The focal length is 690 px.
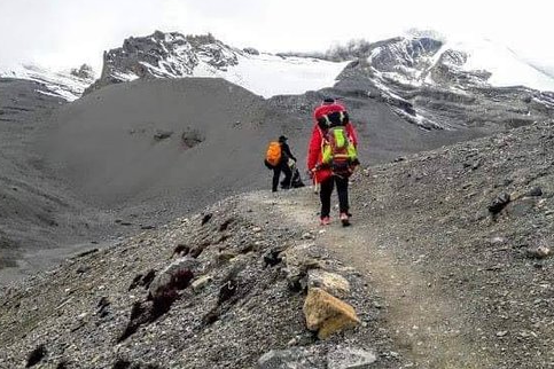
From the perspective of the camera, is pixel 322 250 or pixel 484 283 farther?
pixel 322 250

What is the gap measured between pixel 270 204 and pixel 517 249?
1457 cm

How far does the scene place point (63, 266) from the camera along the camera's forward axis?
116ft

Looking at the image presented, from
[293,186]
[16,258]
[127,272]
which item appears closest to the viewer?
[127,272]

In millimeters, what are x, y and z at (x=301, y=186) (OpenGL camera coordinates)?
(1234, -92, -35639)

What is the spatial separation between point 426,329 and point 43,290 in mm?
23641

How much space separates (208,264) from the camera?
757 inches

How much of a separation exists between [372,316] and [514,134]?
1524cm

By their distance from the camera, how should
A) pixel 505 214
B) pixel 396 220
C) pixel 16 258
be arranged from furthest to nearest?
1. pixel 16 258
2. pixel 396 220
3. pixel 505 214

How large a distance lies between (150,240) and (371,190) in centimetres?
1075

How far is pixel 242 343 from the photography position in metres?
12.8

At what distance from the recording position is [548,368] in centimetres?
954

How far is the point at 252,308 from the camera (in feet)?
46.1

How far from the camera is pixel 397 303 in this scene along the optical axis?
12.6 meters

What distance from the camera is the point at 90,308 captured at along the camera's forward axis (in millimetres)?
22572

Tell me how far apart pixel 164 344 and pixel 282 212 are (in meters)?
10.1

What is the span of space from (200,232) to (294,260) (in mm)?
11884

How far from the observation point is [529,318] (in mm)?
10918

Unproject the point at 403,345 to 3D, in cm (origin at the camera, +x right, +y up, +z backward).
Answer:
(197, -252, -1089)

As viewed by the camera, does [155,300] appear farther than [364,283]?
Yes

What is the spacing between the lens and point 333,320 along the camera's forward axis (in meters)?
11.7

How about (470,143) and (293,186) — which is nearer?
(470,143)

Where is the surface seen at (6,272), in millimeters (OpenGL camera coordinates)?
(-27767, -9006, -70270)
